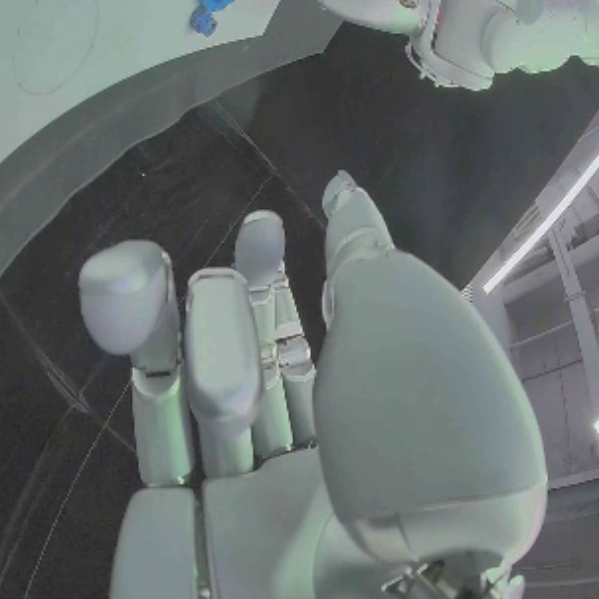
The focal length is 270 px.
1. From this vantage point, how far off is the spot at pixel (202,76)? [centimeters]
approx. 27.6 cm
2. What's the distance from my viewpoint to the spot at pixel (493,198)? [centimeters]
approx. 95.9 cm
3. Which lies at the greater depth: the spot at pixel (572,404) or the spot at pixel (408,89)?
the spot at pixel (572,404)
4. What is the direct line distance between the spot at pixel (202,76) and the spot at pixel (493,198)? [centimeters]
approx. 121.0 cm
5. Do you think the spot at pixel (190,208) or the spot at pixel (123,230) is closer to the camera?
the spot at pixel (123,230)
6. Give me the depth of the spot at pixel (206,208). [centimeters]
approx. 78.0 cm
